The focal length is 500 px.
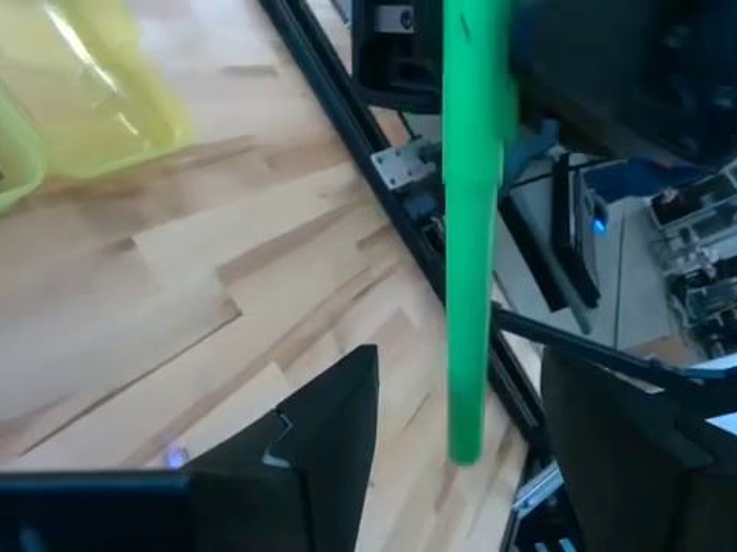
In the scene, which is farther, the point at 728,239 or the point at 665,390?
the point at 728,239

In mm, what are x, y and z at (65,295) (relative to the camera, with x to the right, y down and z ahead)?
(-180, 12, 314)

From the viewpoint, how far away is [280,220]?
1.578 ft

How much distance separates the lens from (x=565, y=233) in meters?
0.88

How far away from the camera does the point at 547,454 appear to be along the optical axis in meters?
0.65

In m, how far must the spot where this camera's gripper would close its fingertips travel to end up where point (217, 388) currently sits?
0.29

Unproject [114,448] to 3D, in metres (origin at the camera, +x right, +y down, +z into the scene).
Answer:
(-0.145, 0.099, 0.298)

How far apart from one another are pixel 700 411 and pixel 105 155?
2.084 ft

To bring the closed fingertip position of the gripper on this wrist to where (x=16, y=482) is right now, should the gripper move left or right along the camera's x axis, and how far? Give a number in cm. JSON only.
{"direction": "left", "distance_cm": 4.5}

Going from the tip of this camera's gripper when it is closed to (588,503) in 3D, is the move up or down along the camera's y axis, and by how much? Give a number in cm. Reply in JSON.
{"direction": "down", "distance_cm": 1.8}

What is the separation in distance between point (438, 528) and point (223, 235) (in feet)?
1.10

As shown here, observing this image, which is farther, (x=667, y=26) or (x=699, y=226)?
(x=699, y=226)

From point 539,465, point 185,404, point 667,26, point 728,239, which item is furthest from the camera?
point 728,239

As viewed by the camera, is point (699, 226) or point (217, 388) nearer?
point (217, 388)

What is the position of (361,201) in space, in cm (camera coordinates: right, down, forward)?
(-0.7, -8.8, 59.6)

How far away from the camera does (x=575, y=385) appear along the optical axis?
8.3cm

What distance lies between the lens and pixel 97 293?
0.33 meters

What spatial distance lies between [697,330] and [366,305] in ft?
15.48

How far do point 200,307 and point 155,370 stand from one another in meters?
0.06

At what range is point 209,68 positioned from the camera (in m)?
0.49

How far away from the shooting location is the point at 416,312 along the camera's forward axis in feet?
1.94

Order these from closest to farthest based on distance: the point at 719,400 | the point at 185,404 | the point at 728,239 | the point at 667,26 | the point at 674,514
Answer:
the point at 674,514, the point at 667,26, the point at 185,404, the point at 719,400, the point at 728,239

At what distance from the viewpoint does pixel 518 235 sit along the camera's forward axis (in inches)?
34.56

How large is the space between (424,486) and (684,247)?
15.230 feet

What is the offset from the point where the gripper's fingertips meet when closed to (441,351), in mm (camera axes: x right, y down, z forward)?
(69, 72, 489)

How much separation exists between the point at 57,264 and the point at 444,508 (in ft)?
1.29

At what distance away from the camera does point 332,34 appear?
68.1 centimetres
